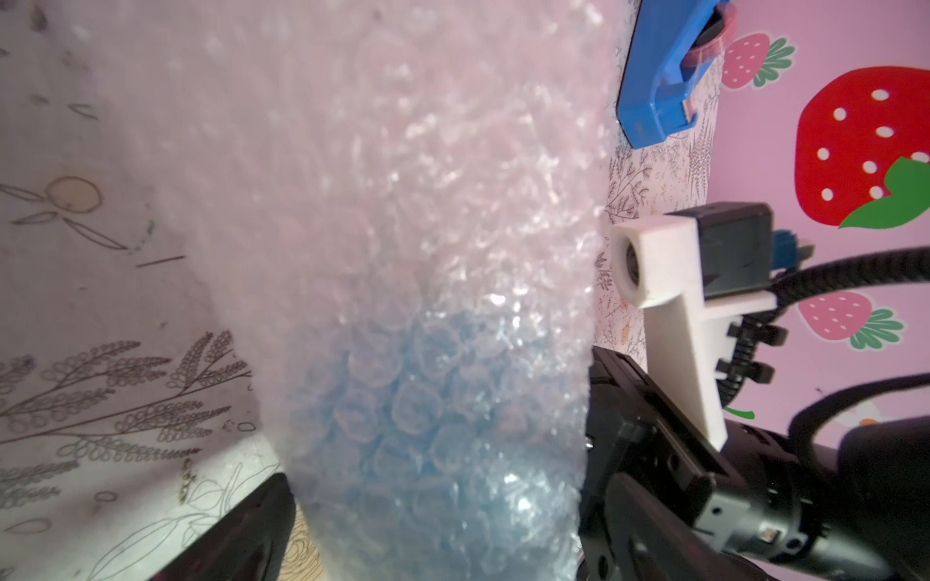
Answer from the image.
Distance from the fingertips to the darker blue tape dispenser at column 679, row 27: 305 millimetres.
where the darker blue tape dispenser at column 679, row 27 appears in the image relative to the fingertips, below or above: Above.
